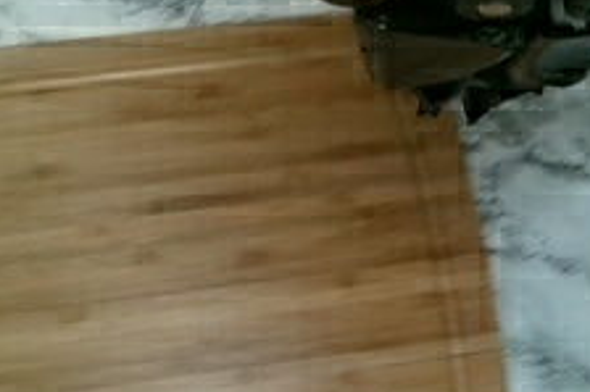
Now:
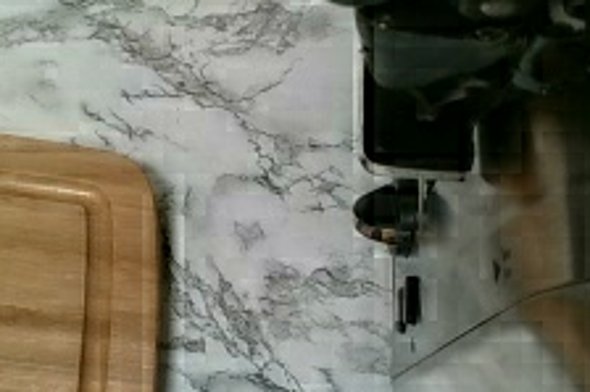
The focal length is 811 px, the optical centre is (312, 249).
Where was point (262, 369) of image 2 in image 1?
[530, 151]
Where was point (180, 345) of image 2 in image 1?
[466, 150]
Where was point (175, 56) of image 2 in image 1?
out of view
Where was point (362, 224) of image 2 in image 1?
out of view
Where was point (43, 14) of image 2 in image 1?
out of view
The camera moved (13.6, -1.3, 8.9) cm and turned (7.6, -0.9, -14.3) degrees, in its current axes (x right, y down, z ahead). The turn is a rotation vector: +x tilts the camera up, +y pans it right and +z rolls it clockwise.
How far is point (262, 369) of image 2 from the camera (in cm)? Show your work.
In image 1: (530, 151)
Lens distortion: small
Corrected for the turn = (530, 151) rotated by (-7.6, 0.9, 14.3) degrees = (547, 316)
Disparity in x = 547 - 262 = 285 px
Pixels from centre = 547 - 312 = 235 px
Depth = (focal length * move right - pixels from centre * move ahead) / disparity = (811 * 13.6 - 235 * 8.9) / 285 = (11029.6 - 2091.5) / 285 = 8938.1 / 285 = 31.4 cm
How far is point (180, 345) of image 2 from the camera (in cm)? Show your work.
In image 1: (466, 150)
Lens distortion: small
Corrected for the turn = (466, 150) rotated by (-7.6, 0.9, 14.3) degrees = (485, 299)
Disparity in x = 485 - 180 = 305 px
Pixels from centre = 485 - 312 = 173 px
Depth = (focal length * move right - pixels from centre * move ahead) / disparity = (811 * 13.6 - 173 * 8.9) / 305 = (11029.6 - 1539.7) / 305 = 9489.9 / 305 = 31.1 cm
